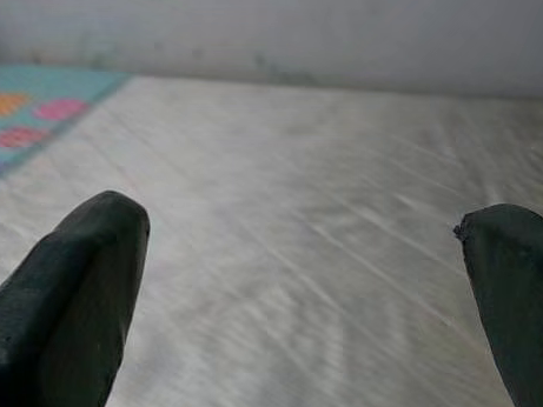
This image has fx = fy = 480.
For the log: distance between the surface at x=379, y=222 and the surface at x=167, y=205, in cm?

35.1 centimetres.

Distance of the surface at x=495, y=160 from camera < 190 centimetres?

Yep.

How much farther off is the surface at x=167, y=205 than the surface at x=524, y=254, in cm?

72.9 centimetres.

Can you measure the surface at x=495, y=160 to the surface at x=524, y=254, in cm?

95.5 centimetres.

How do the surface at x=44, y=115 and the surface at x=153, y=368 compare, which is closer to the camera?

The surface at x=153, y=368.

